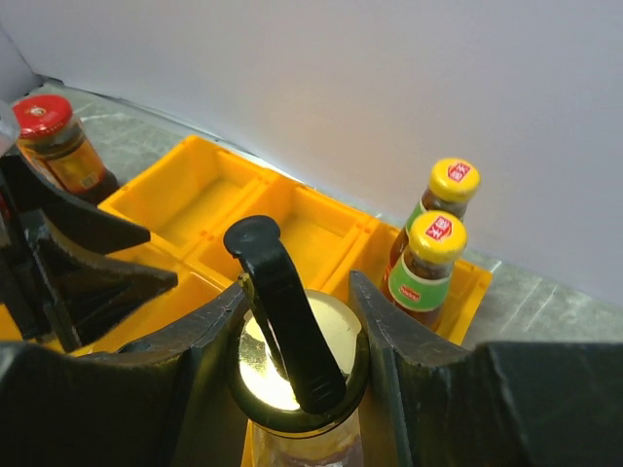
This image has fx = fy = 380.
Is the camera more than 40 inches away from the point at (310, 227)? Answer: no
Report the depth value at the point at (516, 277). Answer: 17 inches
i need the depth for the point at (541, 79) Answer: 12 inches
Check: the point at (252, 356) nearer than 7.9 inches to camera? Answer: yes
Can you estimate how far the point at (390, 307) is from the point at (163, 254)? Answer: 12 inches
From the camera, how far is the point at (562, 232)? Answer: 15 inches
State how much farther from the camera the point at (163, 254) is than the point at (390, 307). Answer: 10 inches
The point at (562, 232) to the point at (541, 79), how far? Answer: 6 inches
